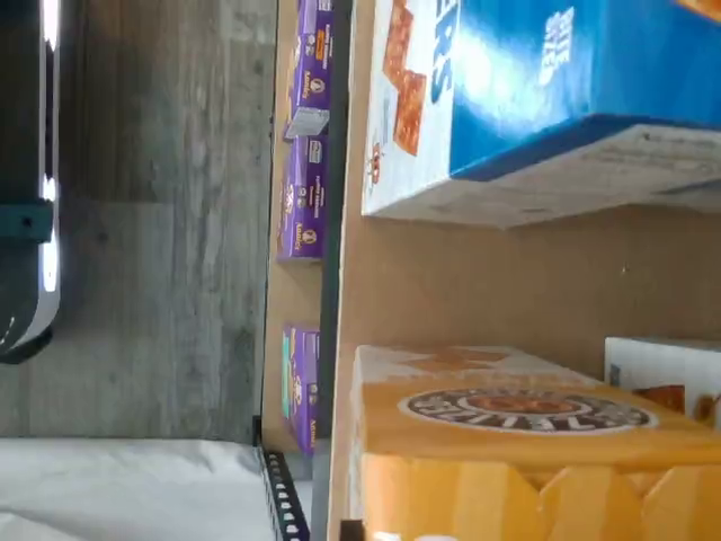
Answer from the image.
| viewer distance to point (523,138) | 15 centimetres |
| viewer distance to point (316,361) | 79 centimetres |
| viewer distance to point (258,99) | 105 centimetres |
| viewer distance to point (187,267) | 102 centimetres |
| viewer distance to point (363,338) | 33 centimetres |
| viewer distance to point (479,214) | 29 centimetres |
